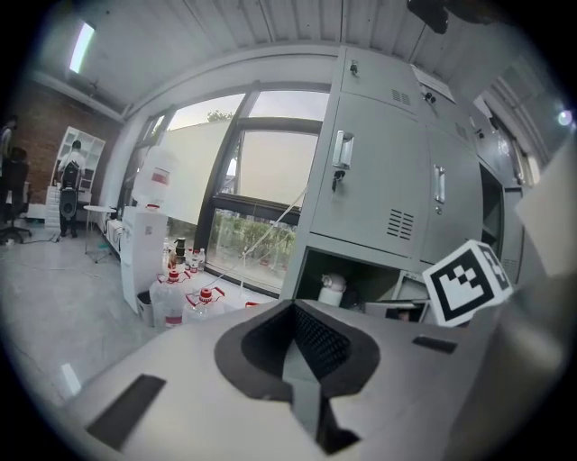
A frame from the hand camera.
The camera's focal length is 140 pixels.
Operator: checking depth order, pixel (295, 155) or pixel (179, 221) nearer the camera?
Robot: pixel (295, 155)
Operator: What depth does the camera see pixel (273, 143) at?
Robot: approx. 108.8 cm
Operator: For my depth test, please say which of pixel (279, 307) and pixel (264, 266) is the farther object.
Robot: pixel (264, 266)
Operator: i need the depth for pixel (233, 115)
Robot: approx. 116.1 cm
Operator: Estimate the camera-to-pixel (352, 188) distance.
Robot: approx. 28.6 cm
